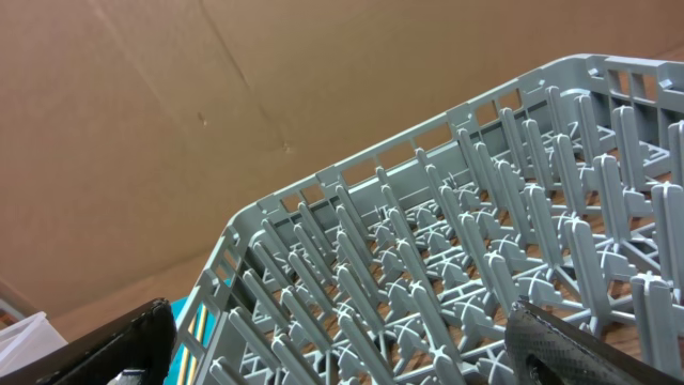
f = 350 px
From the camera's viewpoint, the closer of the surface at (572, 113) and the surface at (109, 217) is the surface at (572, 113).
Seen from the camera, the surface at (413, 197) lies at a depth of 18.9 inches.
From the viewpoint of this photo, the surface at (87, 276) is 30.3 inches away.
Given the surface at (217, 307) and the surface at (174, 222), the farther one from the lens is the surface at (174, 222).
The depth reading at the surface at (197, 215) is 26.9 inches.
